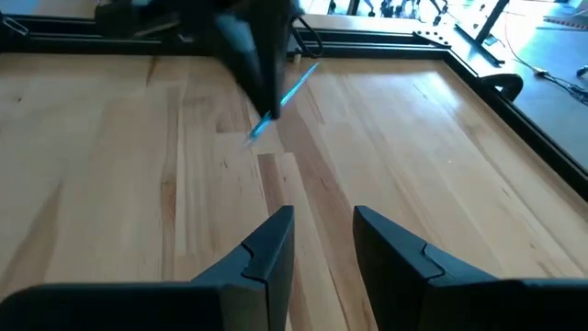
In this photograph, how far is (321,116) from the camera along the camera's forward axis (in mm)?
411

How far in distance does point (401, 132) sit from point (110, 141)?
0.360 m

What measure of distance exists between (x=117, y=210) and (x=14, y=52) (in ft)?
1.026

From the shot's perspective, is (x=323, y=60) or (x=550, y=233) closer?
(x=550, y=233)

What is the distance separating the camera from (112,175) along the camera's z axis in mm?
296

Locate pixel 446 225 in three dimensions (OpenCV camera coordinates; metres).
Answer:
(0.157, 0.063, 0.318)

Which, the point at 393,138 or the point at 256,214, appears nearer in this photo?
the point at 256,214

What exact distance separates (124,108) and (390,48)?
0.444 metres

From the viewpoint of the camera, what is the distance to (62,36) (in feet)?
1.343

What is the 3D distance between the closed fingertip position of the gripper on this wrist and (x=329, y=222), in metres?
0.194

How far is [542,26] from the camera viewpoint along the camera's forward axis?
10.917 ft

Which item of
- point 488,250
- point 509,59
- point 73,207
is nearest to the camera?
point 73,207

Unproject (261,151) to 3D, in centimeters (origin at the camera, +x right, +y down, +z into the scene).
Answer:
(-4.5, -1.8, 35.0)

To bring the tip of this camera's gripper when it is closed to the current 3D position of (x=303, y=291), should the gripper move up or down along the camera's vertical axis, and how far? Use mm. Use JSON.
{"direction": "down", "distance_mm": 86}

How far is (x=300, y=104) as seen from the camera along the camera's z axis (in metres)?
0.421

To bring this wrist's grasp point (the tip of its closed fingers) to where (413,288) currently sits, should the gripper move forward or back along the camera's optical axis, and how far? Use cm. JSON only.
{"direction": "back", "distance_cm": 4.6}

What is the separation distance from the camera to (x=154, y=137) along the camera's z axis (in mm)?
338

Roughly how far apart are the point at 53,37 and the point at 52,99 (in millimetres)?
118

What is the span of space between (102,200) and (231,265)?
272 millimetres

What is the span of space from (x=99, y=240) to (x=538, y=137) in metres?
0.554

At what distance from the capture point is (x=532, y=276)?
0.289m

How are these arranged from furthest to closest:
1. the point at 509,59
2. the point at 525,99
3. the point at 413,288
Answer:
the point at 509,59 → the point at 525,99 → the point at 413,288

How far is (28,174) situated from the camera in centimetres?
28.2

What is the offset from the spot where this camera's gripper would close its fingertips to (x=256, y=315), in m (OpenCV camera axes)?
(-0.018, 0.006, -0.060)

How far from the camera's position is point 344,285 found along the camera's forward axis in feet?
0.843

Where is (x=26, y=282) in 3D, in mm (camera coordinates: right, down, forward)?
(-205, 87, 222)
